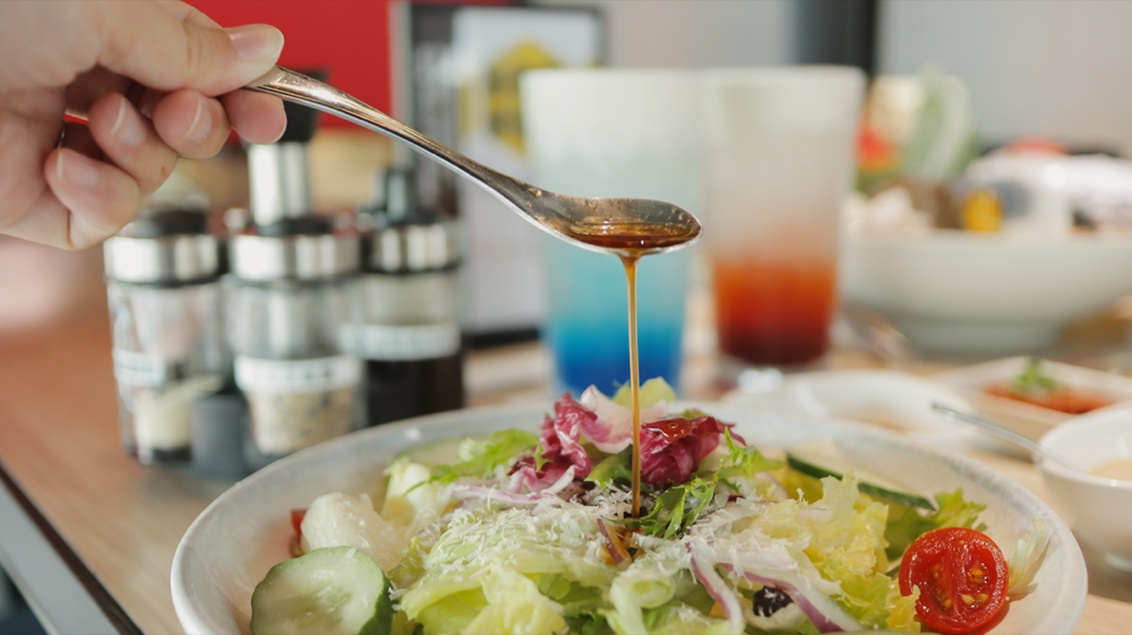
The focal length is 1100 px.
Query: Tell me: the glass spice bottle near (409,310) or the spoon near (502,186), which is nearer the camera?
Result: the spoon
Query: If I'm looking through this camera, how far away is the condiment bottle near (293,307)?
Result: 17.1 inches
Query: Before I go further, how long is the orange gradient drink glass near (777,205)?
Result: 5.9 inches
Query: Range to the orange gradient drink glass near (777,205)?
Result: 21.9 inches
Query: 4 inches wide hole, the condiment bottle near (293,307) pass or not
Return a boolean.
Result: true
